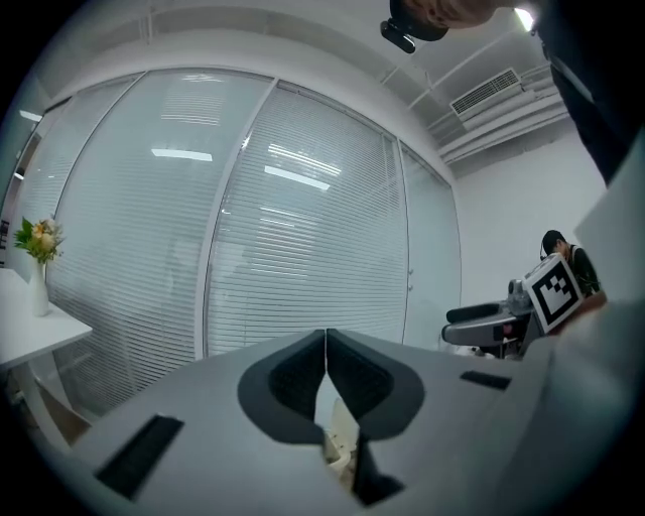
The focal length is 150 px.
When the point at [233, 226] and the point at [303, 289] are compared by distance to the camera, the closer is the point at [233, 226].
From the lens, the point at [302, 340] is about 8.6 cm away.
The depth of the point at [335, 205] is 60.4 cm.
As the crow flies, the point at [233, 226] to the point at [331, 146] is 56.0 cm.
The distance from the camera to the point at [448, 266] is 101.1 cm.
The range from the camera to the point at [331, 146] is 61.9 cm.
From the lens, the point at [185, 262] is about 36.4 cm away.
